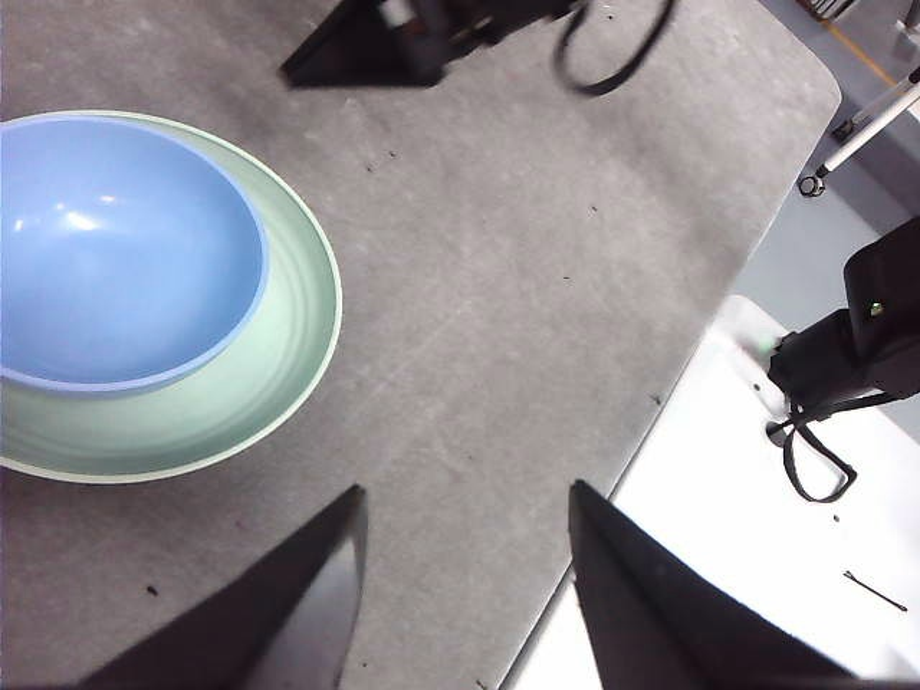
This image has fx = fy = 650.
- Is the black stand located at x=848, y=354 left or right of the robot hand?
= right
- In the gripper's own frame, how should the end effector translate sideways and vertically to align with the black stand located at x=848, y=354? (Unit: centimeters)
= 25.3 to the right, then 8.9 down
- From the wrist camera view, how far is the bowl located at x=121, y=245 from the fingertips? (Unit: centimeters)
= 26.8
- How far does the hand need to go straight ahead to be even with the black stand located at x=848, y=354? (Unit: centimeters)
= 30.7
